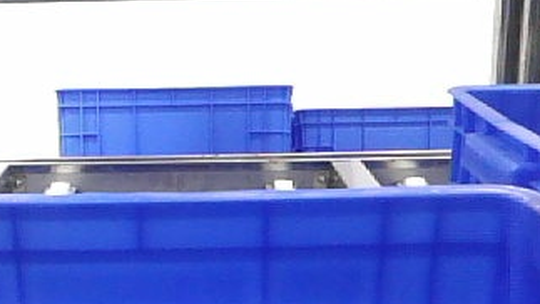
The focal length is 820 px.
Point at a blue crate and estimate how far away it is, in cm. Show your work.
Location: (168, 119)
Edge pixels: (61, 123), (290, 119)
Size in pixels = √((290 − 61)² + (123 − 119)²) = 229 px
Real size ≈ 42.2 cm
Distance from the camera = focal length × real size ÷ size in pixels = 820 × 42.2 ÷ 229 = 151.1 cm
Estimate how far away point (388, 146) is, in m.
1.851
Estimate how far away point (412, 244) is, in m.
0.457
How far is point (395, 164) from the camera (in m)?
1.135
